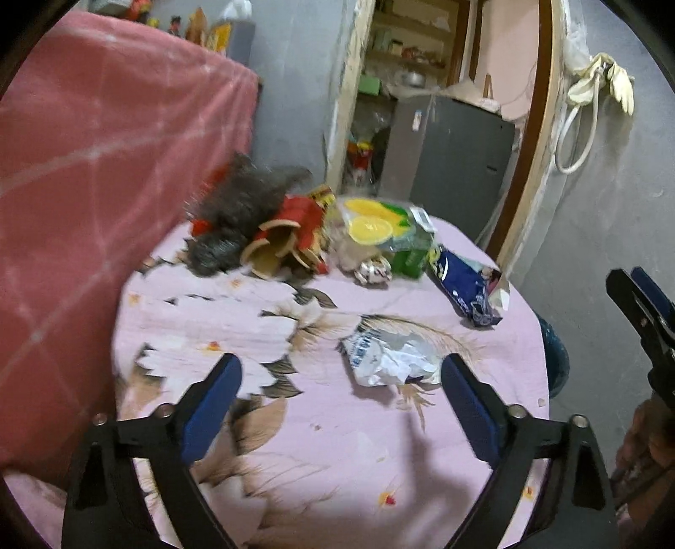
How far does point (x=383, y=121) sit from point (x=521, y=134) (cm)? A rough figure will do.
They're about 99 centimeters apart.
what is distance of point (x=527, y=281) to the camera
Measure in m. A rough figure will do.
0.86 meters or so.
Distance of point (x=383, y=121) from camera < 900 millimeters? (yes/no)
no
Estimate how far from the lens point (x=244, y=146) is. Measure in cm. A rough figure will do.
Roughly 51 centimeters from the viewpoint.
